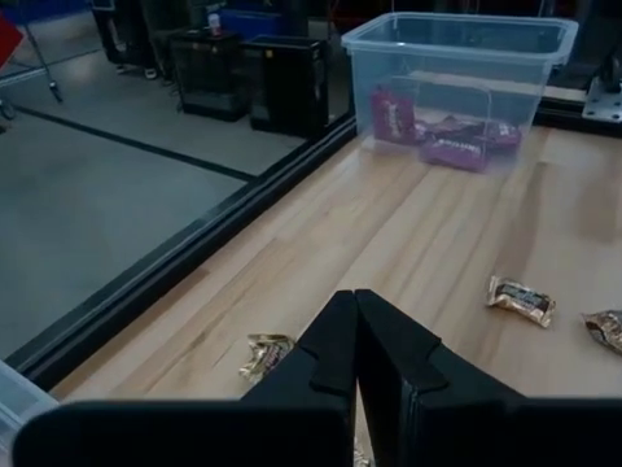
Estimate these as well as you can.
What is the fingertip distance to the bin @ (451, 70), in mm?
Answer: 436 mm
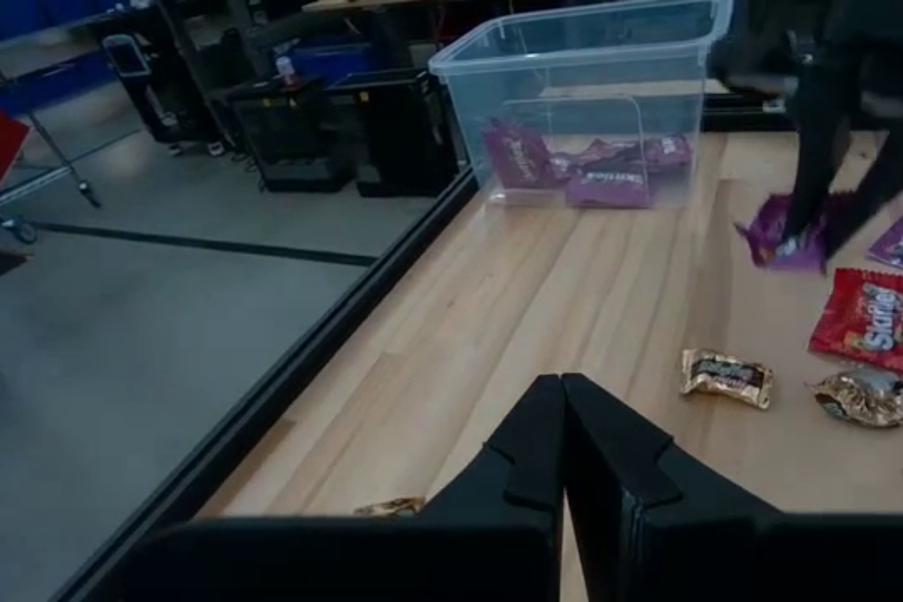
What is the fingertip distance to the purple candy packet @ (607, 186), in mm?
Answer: 431 mm
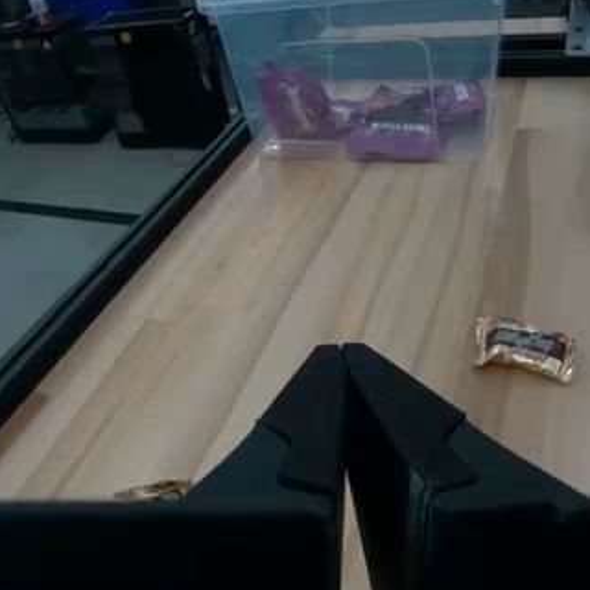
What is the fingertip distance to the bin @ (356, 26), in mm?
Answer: 404 mm
